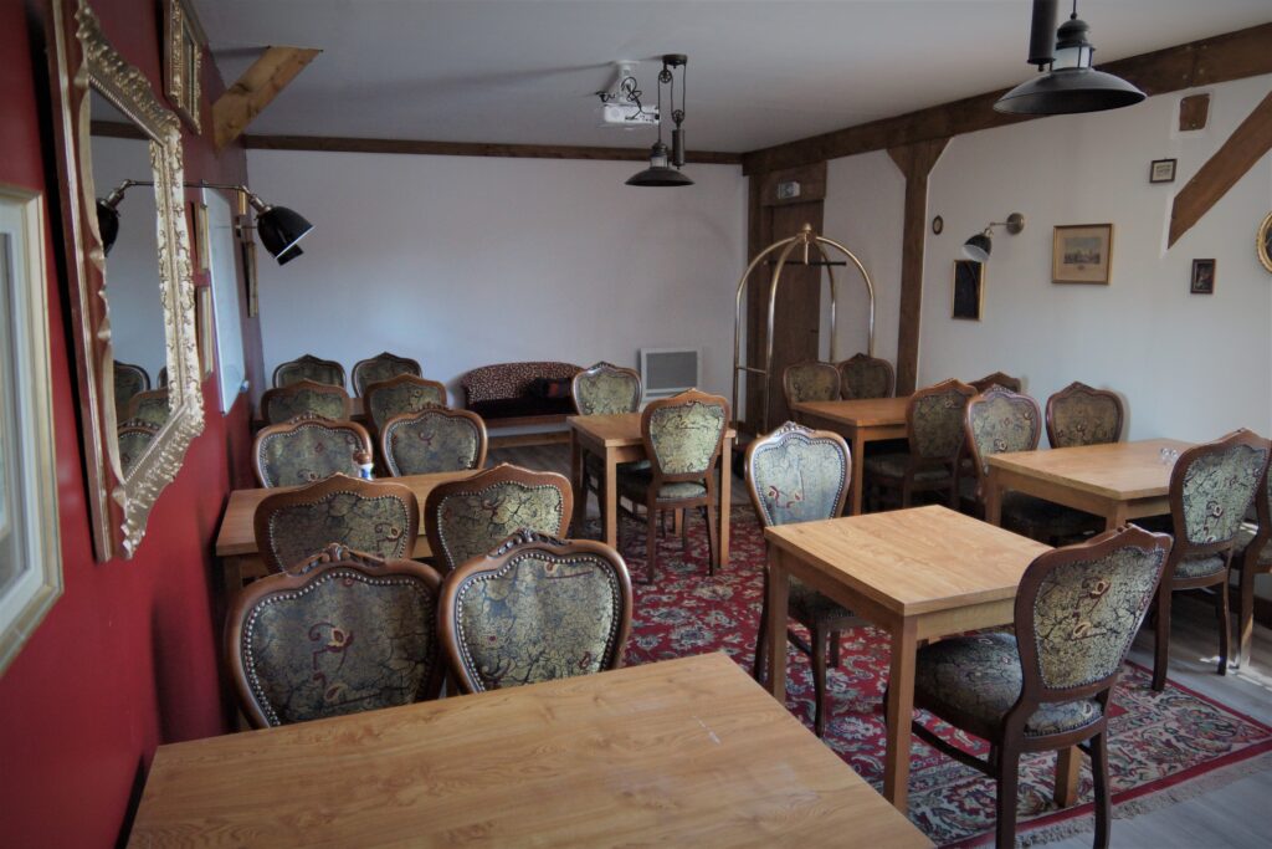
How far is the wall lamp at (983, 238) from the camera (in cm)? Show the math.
Edge pixels: (967, 258), (1021, 213)
Real span ≈ 41.3 cm
Span in the image = √((1021 - 967)² + (258 - 213)²) = 70 px
Focal length ≈ 850 px
Distance from the camera = focal length × real span / span in the image = 850 × 41.3 / 70 = 501.5 cm
